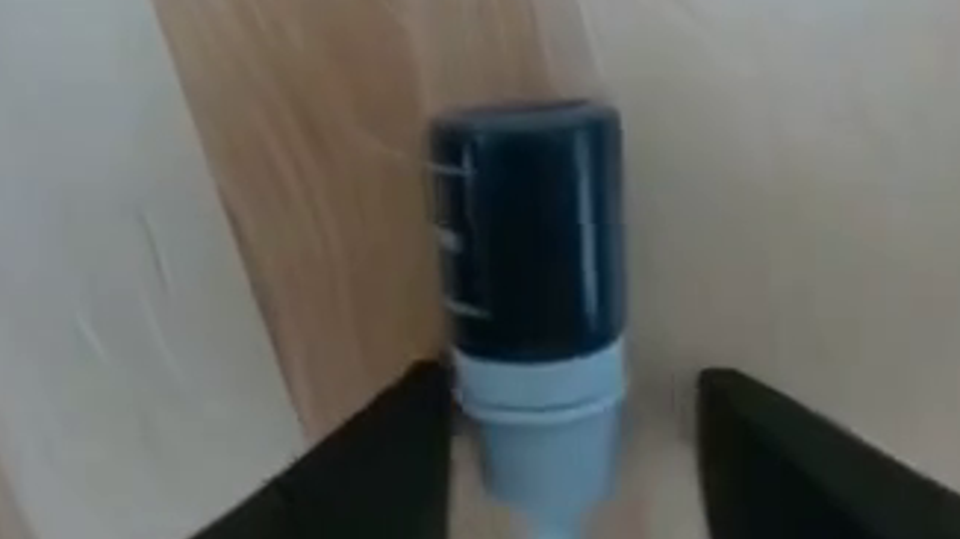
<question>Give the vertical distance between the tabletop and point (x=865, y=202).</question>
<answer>0 mm</answer>
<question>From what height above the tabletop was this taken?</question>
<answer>103 mm</answer>
